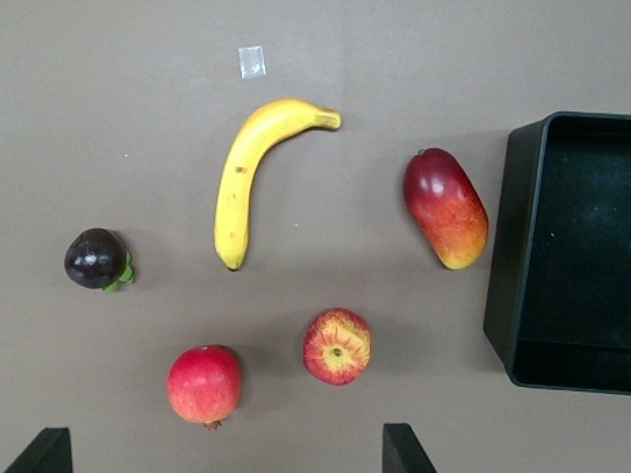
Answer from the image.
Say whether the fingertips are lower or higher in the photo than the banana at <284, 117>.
lower

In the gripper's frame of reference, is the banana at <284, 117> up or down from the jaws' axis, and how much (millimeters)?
up 147 mm

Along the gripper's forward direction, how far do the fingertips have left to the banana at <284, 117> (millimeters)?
about 355 mm

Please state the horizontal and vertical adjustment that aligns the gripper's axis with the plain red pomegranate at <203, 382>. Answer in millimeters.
left 51 mm, then down 113 mm

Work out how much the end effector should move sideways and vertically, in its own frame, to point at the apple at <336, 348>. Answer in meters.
right 0.080 m, then down 0.074 m

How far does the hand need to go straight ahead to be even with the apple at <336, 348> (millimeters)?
about 338 mm

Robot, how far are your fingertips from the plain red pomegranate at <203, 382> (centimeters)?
about 37.3 cm

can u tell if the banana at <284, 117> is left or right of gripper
right

